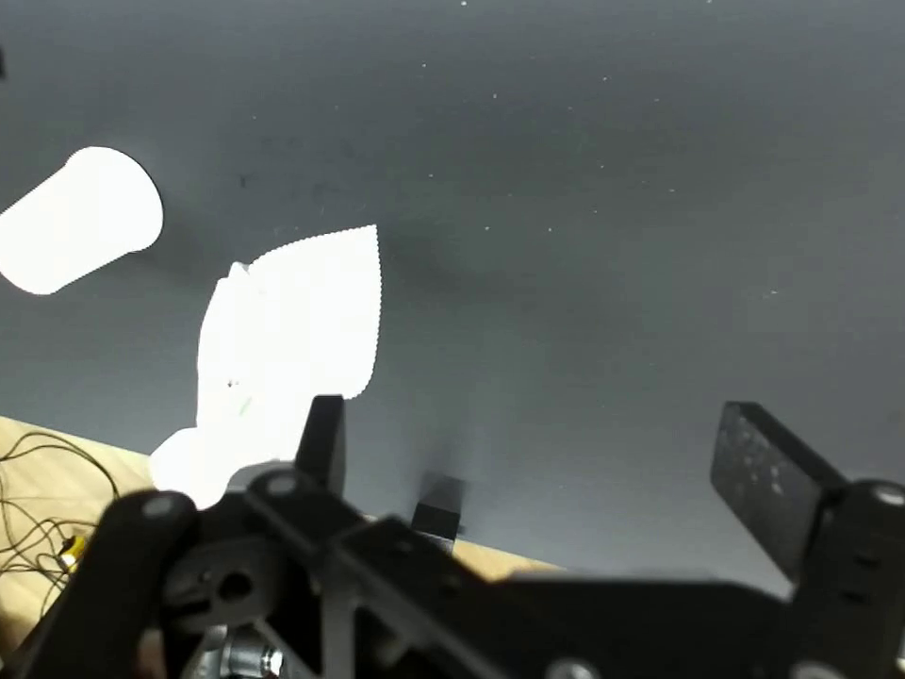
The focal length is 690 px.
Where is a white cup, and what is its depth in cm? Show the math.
Pixel: (84, 220)
Opposite edges: (50, 176), (95, 269)
Apparent span = √((95 − 50)² + (269 − 176)²) = 103 px
Actual span ≈ 7.5 cm
Depth = focal length × actual span ÷ apparent span = 690 × 7.5 ÷ 103 = 50.2 cm
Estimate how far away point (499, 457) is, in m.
0.634
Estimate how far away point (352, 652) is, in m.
0.100
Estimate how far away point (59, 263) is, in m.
0.490
